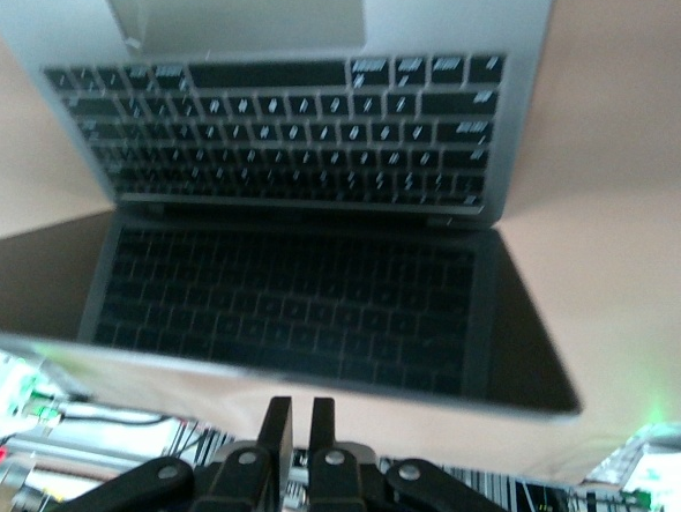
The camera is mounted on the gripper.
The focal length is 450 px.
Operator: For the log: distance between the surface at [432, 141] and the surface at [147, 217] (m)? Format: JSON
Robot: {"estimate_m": 0.22}
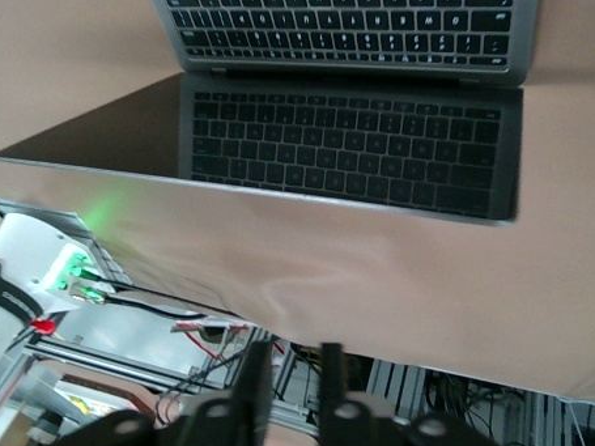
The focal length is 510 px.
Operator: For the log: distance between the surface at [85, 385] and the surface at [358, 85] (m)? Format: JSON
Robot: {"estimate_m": 1.66}
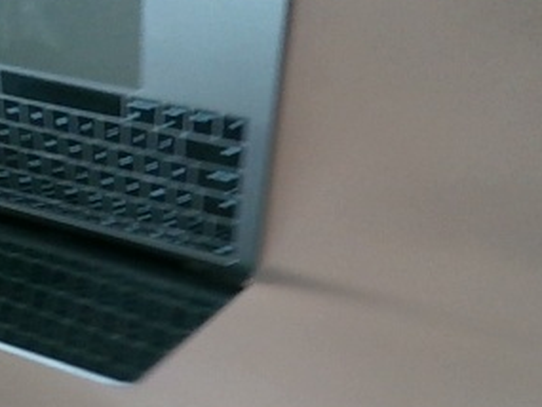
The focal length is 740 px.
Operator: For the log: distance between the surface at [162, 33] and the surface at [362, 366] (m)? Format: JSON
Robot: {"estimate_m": 0.26}
